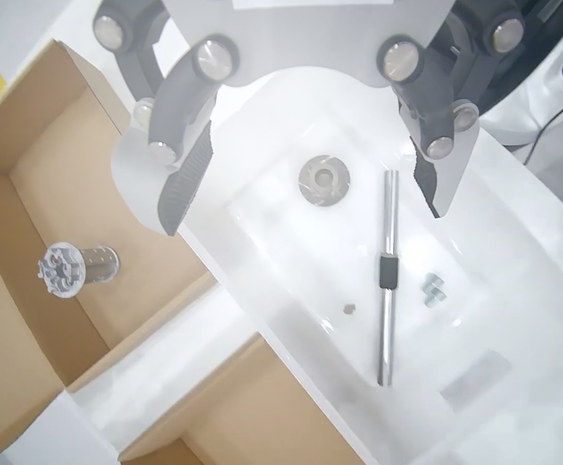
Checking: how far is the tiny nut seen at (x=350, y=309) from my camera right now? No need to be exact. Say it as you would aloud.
twenty-seven centimetres
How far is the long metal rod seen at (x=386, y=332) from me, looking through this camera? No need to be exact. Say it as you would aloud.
twenty-six centimetres
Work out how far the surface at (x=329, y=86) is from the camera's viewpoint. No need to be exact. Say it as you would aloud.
twenty-eight centimetres
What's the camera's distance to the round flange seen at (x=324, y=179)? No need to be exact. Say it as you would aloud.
twenty-seven centimetres
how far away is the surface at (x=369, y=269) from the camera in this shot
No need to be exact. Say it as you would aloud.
twenty-seven centimetres
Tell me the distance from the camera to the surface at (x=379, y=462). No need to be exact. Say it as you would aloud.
seventeen centimetres
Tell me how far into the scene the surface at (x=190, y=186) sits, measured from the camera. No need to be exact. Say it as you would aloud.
ten centimetres
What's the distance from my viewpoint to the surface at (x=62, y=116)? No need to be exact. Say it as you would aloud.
thirty-five centimetres
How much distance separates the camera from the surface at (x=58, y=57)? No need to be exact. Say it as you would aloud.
twenty-eight centimetres
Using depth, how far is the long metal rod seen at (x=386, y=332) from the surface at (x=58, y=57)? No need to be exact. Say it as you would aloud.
forty-eight centimetres
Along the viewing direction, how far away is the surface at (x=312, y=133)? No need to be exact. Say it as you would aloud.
twenty-nine centimetres
